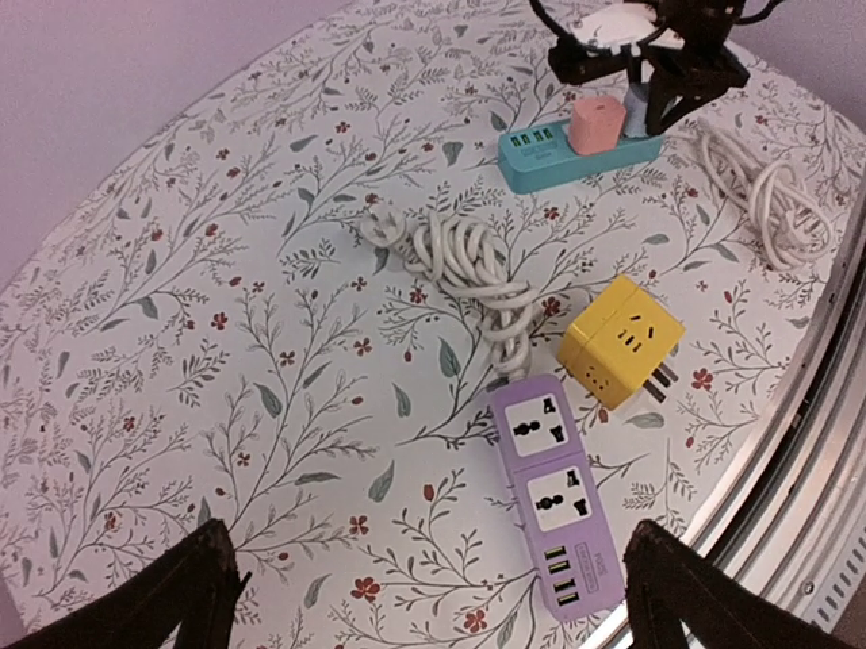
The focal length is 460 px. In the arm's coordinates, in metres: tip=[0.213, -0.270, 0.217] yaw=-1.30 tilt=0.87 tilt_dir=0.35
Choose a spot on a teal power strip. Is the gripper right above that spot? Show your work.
Teal power strip: pixel (539, 161)
Going straight down, the gripper lands at: (462, 528)
Error right in the picture ≈ 0.075 m
Error up in the picture ≈ 0.282 m
Picture right, in the arm's axes = (cos(yaw), sin(yaw)) = (cos(-1.30), sin(-1.30)) = (0.267, -0.964)
Picture up, in the arm's axes = (-sin(yaw), cos(yaw)) = (0.964, 0.267)
Move = error right * picture right + error up * picture up = 0.075 * (0.267, -0.964) + 0.282 * (0.964, 0.267) = (0.292, 0.003) m
New position = tip + move = (0.213, -0.270) + (0.292, 0.003) = (0.505, -0.267) m
Distance to move = sqrt(0.292^2 + 0.003^2) = 0.292 m
Lined up (within 0.02 m)? 0.292 >= 0.02, so no
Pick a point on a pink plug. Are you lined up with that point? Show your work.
Pink plug: pixel (600, 115)
Going straight down, the gripper lands at: (462, 528)
Error right in the picture ≈ 0.124 m
Error up in the picture ≈ 0.294 m
Picture right, in the arm's axes = (cos(yaw), sin(yaw)) = (cos(-1.30), sin(-1.30)) = (0.267, -0.964)
Picture up, in the arm's axes = (-sin(yaw), cos(yaw)) = (0.964, 0.267)
Move = error right * picture right + error up * picture up = 0.124 * (0.267, -0.964) + 0.294 * (0.964, 0.267) = (0.317, -0.041) m
New position = tip + move = (0.213, -0.270) + (0.317, -0.041) = (0.530, -0.311) m
Distance to move = sqrt(0.317^2 + (-0.041)^2) = 0.320 m
Lined up (within 0.02 m)? 0.320 >= 0.02, so no
